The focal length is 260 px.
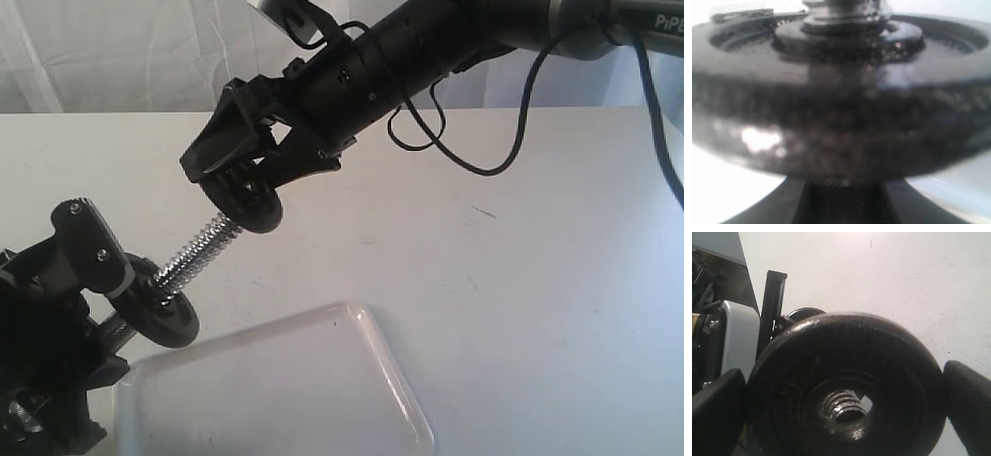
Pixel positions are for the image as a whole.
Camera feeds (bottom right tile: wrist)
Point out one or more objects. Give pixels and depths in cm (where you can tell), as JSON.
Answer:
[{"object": "plate", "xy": [844, 373], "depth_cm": 10.2}, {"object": "dumbbell bar", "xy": [843, 405]}]

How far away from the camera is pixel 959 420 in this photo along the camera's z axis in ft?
0.33

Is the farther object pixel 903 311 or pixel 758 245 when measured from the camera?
pixel 758 245

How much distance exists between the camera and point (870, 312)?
0.39 metres

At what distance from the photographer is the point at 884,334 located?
0.10 m

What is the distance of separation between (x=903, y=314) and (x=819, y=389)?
0.882ft

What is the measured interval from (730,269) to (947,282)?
2552 mm

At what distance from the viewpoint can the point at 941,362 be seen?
0.987ft

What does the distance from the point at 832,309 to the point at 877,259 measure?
0.11m

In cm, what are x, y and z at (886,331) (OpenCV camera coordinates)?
(1.7, -0.5, 9.7)

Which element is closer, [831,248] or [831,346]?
[831,346]

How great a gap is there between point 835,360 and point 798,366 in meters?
0.01

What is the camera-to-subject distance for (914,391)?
4.00 inches

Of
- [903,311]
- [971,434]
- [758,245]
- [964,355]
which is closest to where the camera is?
[971,434]

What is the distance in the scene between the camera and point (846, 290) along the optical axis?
43.4 centimetres

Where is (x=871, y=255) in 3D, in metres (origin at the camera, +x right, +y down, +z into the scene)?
(0.049, -0.145, 0.416)

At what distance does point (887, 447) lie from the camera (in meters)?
0.11

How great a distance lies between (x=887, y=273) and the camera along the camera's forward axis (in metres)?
0.39
